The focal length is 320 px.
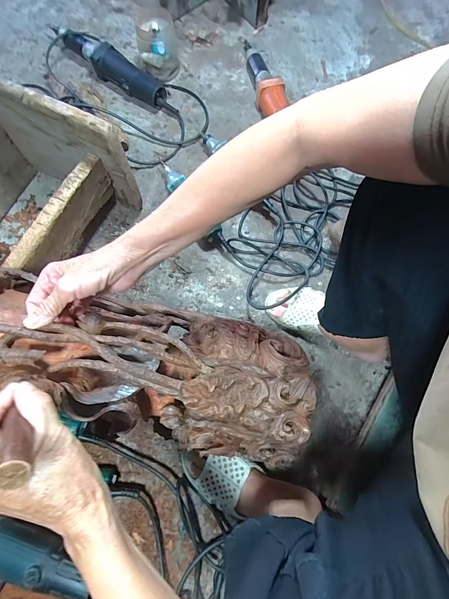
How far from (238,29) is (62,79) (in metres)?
0.51

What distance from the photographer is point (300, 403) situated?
40.2cm

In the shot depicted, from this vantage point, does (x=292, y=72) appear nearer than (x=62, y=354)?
No

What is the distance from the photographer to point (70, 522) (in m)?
0.24

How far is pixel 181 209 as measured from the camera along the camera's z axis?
0.32 m

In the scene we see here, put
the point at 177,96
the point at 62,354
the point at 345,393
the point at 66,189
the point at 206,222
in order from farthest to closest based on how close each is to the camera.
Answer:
the point at 177,96 > the point at 345,393 > the point at 66,189 > the point at 62,354 > the point at 206,222

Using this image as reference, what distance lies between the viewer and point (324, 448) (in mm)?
575

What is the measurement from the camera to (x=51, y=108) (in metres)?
0.51

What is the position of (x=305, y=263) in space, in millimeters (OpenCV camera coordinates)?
(177, -78, 693)

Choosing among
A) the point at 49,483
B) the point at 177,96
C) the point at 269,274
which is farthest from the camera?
the point at 177,96

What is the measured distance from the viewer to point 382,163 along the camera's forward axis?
0.23m

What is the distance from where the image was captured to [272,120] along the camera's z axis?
11.64 inches

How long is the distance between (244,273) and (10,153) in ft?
1.80

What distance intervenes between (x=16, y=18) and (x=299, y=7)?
0.82 meters

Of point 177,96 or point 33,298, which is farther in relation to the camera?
point 177,96

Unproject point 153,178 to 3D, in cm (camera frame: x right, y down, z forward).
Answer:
(-16.8, -28.5, 75.0)

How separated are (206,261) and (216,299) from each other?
0.09 m

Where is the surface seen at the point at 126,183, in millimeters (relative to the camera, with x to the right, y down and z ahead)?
(-189, -224, 617)

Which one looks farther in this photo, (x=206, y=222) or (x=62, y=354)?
(x=62, y=354)

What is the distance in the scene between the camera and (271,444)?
40.4 centimetres

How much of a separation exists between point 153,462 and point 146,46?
0.94 m

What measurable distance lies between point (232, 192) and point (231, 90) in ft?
2.27

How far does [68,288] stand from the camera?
1.063 feet
